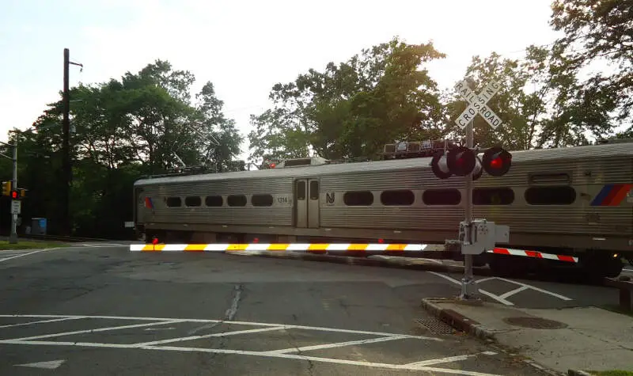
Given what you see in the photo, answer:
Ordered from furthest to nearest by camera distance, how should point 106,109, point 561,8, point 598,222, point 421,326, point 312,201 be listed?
point 106,109, point 561,8, point 312,201, point 598,222, point 421,326

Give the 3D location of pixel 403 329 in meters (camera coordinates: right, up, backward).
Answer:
(1.30, -2.10, -7.35)

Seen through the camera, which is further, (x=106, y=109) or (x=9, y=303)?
(x=106, y=109)

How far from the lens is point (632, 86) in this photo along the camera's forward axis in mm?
20078

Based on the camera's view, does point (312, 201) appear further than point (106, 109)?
No

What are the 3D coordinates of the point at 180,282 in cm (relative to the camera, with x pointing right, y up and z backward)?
(-323, -225, -1175)

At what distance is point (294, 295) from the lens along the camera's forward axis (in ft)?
33.2

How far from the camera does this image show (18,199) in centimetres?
2853

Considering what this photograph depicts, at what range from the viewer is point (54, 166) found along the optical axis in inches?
1791

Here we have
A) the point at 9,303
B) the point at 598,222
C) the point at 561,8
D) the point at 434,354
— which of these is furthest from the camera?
the point at 561,8

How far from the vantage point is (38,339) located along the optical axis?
21.2 ft

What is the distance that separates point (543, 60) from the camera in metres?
24.2

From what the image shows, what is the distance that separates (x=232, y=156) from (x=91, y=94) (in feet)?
48.3

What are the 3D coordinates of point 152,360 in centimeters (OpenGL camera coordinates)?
(-182, -191, -549)

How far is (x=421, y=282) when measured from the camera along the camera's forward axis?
11727mm

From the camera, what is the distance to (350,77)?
39.4 m

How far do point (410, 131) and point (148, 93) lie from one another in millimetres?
23493

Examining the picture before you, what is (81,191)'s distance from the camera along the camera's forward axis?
150 feet

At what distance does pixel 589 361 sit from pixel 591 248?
7036 millimetres

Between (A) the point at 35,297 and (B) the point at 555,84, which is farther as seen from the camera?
(B) the point at 555,84

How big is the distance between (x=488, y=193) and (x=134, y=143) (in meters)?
36.8

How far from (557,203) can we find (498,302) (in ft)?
13.2

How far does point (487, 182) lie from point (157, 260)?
11.1 metres
